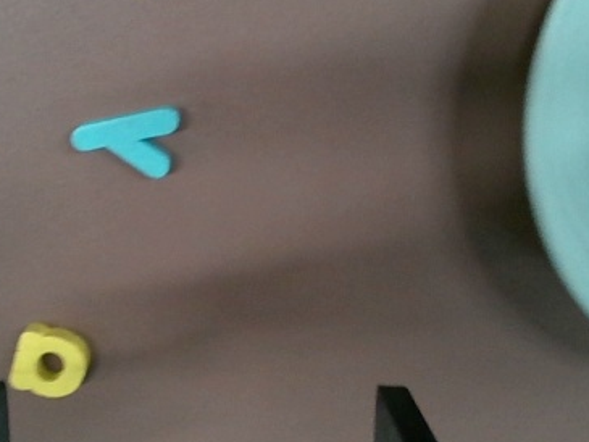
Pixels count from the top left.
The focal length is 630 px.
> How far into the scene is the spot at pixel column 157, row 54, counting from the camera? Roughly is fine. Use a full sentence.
The spot at pixel column 157, row 54 appears at a camera distance of 20 centimetres.
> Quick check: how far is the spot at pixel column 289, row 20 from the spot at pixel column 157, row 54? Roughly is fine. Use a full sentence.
Going straight from the spot at pixel column 289, row 20 to the spot at pixel column 157, row 54 covers 4 centimetres.
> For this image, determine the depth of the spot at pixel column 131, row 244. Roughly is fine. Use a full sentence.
The spot at pixel column 131, row 244 is at a depth of 22 centimetres.
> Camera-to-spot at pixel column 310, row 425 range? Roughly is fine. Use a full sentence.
From where the picture was taken, the spot at pixel column 310, row 425 is about 25 centimetres away.
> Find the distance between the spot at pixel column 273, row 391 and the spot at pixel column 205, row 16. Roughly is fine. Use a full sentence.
Going straight from the spot at pixel column 273, row 391 to the spot at pixel column 205, row 16 covers 14 centimetres.
